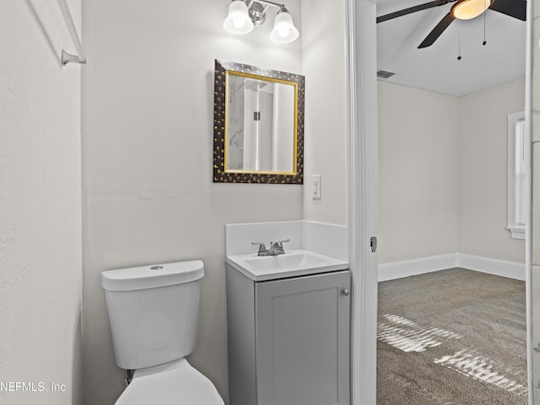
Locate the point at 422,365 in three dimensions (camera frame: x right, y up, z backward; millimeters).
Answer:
(989, -1058, -2047)

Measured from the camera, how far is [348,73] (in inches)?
58.9

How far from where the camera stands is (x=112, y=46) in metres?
1.49

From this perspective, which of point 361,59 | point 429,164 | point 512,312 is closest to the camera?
point 361,59

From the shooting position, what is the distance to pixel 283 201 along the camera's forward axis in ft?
6.17

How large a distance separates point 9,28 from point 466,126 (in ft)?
16.9

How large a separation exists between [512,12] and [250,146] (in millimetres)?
2088

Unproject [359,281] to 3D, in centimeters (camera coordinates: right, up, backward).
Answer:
(42, -37, -149)

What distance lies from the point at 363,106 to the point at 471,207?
384 centimetres

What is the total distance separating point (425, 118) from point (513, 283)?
7.54ft

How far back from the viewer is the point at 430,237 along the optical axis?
4.31 meters

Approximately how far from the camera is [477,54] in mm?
3182

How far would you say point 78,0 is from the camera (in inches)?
52.6

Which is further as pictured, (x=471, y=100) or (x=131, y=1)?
(x=471, y=100)

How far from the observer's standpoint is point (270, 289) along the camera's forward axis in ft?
4.38

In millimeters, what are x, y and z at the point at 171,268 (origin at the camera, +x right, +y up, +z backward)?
(-462, -311, -1462)

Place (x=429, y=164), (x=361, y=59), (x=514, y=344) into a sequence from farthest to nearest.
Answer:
(x=429, y=164)
(x=514, y=344)
(x=361, y=59)

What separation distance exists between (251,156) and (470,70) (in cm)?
323

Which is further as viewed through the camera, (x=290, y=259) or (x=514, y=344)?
(x=514, y=344)

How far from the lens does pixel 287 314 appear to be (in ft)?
4.50

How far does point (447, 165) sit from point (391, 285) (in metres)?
1.99

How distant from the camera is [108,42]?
1482mm

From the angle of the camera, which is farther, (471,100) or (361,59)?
(471,100)
